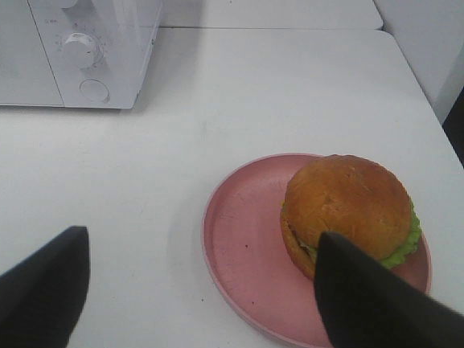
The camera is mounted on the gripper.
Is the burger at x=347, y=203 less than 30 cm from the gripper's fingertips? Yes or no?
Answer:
yes
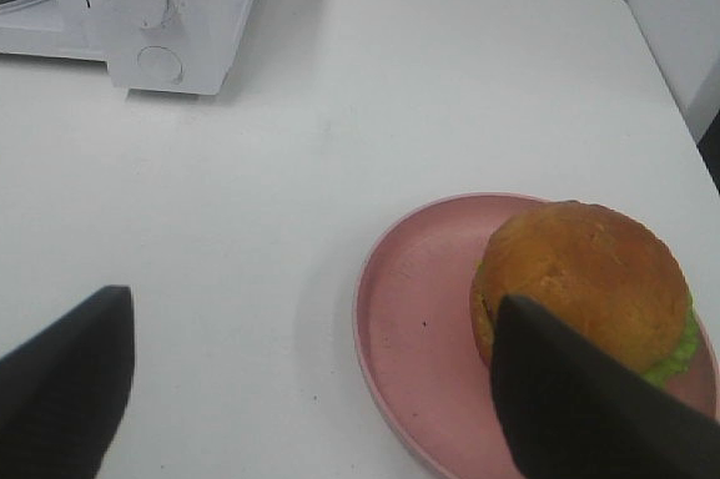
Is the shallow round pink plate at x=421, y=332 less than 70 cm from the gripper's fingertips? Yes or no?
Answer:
yes
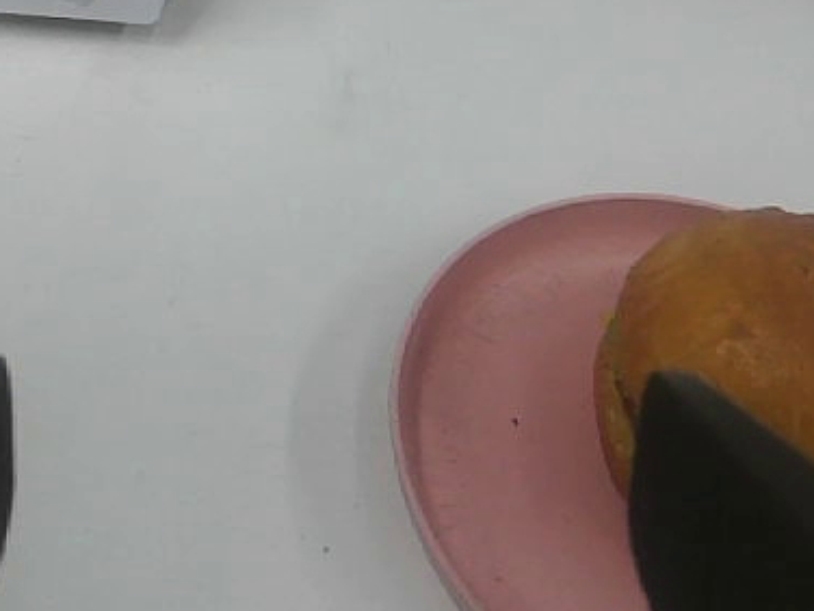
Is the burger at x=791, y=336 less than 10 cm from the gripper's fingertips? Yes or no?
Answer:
no
